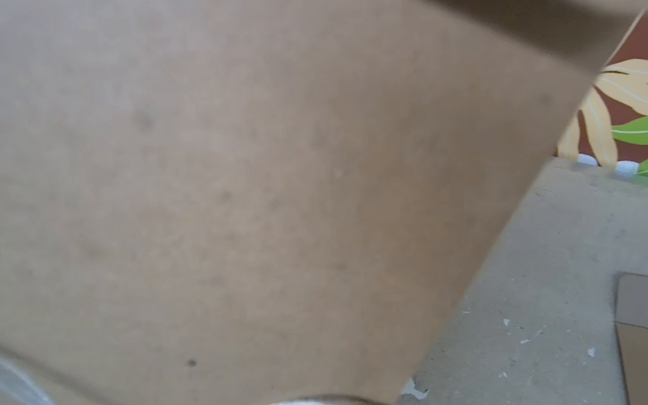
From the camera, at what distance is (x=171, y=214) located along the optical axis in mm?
65

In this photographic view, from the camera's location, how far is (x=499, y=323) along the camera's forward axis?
0.311 metres

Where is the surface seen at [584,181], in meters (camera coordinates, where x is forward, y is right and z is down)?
(0.406, 0.323, -0.025)

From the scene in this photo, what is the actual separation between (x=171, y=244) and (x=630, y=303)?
39.4 cm

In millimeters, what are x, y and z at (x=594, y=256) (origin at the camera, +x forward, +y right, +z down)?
(336, 283, 52)

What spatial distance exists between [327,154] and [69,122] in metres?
0.040

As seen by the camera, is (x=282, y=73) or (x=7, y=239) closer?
(x=282, y=73)

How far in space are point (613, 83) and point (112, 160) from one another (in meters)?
0.504

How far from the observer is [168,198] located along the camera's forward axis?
0.207ft

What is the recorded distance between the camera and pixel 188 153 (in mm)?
59

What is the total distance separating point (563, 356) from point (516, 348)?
0.039 m

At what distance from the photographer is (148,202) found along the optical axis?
0.212ft

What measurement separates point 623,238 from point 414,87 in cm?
42.7

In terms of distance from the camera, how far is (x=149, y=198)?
0.064m

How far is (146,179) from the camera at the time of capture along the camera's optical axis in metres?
0.062

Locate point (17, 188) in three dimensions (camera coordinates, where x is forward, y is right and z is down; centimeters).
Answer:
(6.9, -5.4, -0.2)

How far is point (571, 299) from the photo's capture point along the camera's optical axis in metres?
0.311

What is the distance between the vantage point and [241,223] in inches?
2.53

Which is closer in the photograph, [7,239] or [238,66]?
[238,66]

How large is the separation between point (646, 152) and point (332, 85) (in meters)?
0.531
